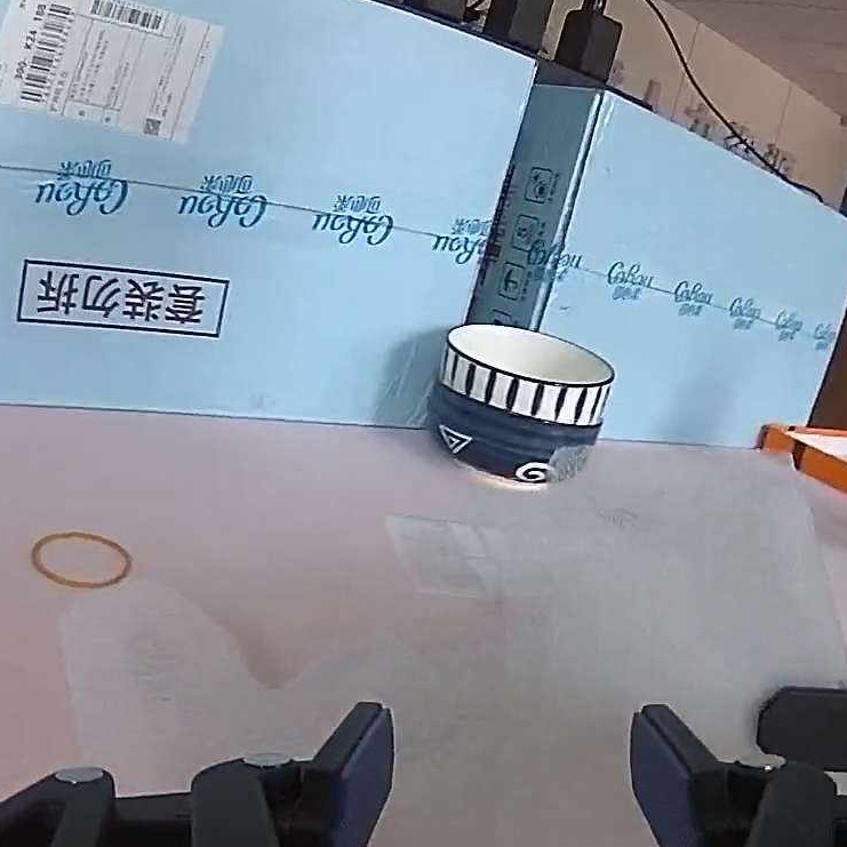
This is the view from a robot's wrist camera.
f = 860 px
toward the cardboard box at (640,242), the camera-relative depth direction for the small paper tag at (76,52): farther
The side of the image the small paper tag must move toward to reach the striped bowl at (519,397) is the right.
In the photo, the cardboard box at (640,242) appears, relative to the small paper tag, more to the right.
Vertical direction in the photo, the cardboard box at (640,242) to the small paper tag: up.
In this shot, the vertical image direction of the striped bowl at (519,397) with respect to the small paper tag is down.
